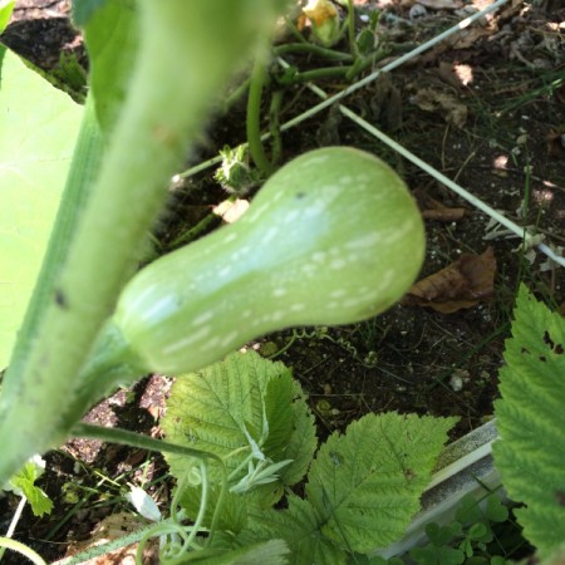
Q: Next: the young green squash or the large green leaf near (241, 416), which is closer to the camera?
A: the young green squash
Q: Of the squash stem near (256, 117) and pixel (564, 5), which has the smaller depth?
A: the squash stem near (256, 117)
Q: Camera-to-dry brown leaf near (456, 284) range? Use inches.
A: ~33.5 inches
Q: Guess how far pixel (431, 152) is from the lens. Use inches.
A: ~37.6 inches
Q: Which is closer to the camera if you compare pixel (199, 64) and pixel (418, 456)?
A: pixel (199, 64)
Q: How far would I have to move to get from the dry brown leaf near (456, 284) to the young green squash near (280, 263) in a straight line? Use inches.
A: ~16.5 inches
